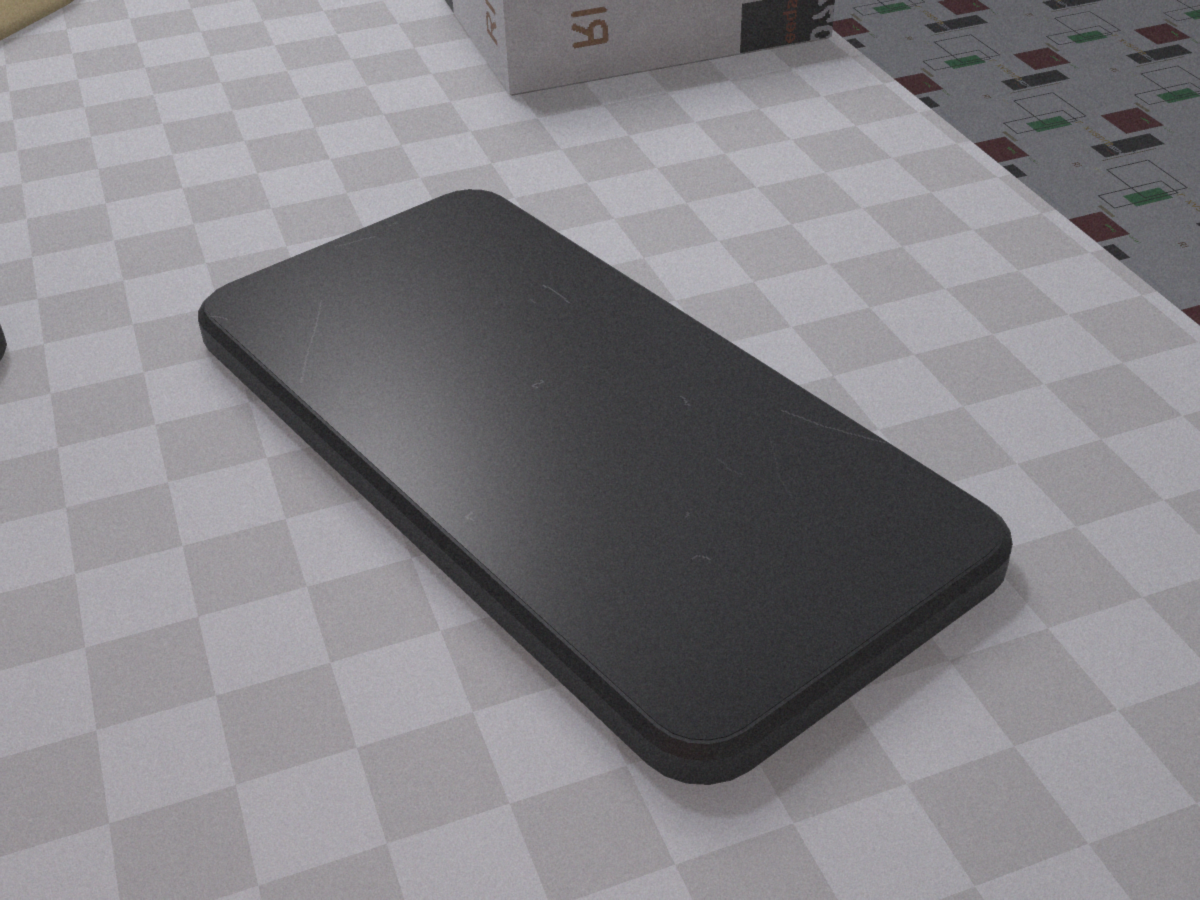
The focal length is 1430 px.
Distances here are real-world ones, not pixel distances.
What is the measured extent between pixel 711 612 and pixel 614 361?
0.199 ft

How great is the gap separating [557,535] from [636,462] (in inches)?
0.80

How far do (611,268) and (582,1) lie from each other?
0.096 metres

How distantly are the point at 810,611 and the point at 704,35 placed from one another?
194 mm

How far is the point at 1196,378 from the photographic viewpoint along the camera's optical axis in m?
0.250

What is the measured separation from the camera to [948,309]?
0.268 m

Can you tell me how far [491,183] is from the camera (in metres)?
0.309

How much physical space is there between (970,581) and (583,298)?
0.092m

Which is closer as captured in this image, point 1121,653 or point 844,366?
point 1121,653

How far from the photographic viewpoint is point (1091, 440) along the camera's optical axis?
238 millimetres

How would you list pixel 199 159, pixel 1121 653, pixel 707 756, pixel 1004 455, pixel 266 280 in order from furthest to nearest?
pixel 199 159 → pixel 266 280 → pixel 1004 455 → pixel 1121 653 → pixel 707 756

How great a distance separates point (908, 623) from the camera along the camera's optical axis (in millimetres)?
198

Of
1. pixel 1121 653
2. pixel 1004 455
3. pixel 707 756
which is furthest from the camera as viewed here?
pixel 1004 455

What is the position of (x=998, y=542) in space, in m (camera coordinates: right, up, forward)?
(0.058, -0.014, 0.208)

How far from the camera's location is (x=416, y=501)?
0.716 ft

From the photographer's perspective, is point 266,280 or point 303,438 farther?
point 266,280

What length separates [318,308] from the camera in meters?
0.259

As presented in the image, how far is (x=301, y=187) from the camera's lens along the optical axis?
12.19 inches

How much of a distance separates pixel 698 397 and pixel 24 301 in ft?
0.449

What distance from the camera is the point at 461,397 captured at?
0.238m

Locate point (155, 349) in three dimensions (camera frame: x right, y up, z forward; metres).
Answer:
(-0.083, 0.019, 0.265)

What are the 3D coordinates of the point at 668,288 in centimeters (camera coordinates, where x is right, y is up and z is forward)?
(1.3, 3.1, 27.6)

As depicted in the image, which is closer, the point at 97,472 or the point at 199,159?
the point at 97,472
